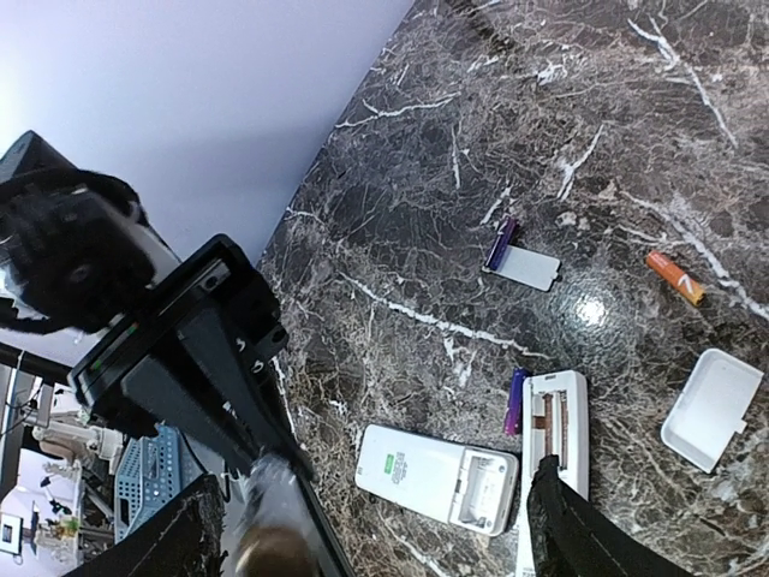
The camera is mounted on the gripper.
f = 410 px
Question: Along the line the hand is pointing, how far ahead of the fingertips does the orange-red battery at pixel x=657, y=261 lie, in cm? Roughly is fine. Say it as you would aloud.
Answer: Twelve centimetres

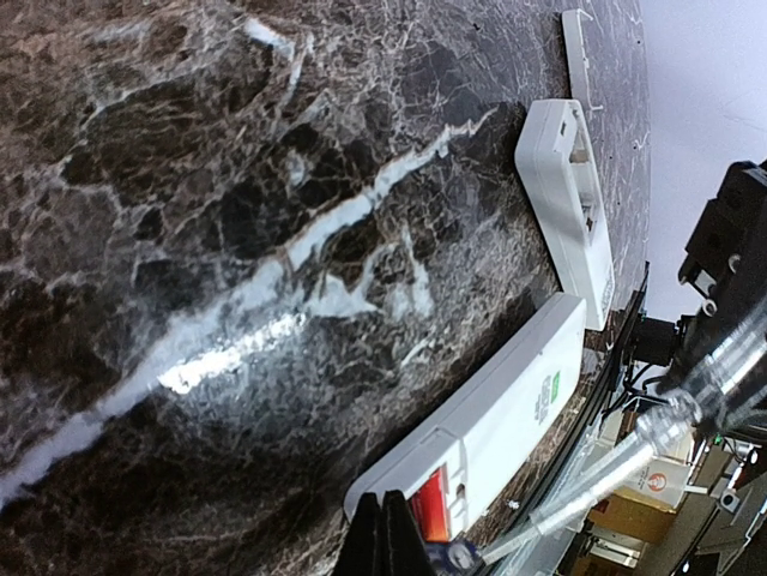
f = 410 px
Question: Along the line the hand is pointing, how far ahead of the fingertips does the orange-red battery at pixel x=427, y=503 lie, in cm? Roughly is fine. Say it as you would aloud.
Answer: One centimetre

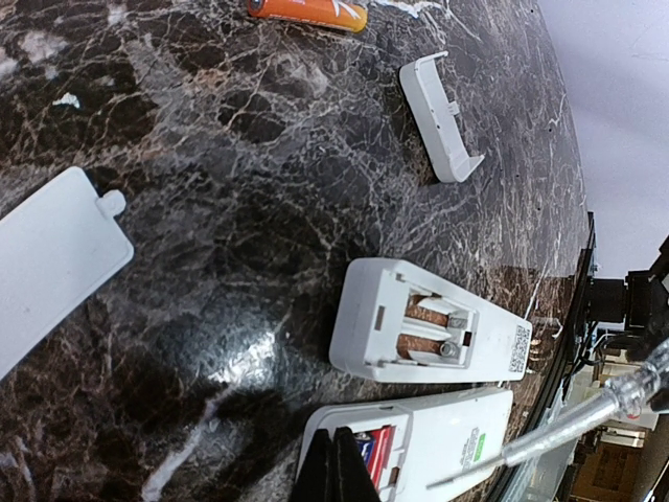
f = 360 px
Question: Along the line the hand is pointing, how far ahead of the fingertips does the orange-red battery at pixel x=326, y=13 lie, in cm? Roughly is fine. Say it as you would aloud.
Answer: Five centimetres

